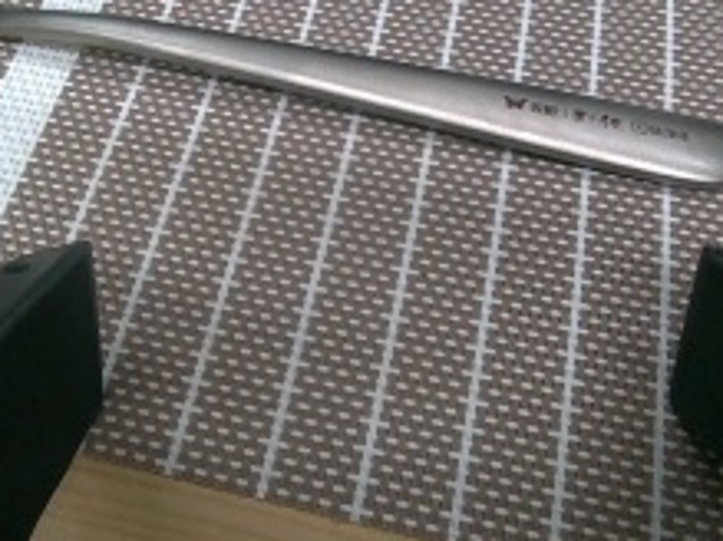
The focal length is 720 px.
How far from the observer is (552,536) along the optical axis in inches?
3.63

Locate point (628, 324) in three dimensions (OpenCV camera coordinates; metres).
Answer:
(0.038, 0.008, 0.104)

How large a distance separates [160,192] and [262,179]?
0.02 meters

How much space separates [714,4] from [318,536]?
0.11 m

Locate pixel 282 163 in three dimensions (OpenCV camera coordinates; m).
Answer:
(-0.013, -0.017, 0.113)

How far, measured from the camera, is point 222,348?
0.328 feet

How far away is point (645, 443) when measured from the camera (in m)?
0.10

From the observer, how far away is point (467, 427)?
97 mm

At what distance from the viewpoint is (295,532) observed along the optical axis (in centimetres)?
9.1

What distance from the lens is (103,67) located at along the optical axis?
0.12 metres

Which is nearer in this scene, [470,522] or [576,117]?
[470,522]

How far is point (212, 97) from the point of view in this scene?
0.386ft

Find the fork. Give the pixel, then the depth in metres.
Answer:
(278, 54), 0.117 metres

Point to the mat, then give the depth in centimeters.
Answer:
[311, 268], 10.6 centimeters

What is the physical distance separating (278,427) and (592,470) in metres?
0.04

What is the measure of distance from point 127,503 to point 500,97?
3.19 inches

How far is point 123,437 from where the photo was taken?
0.09m
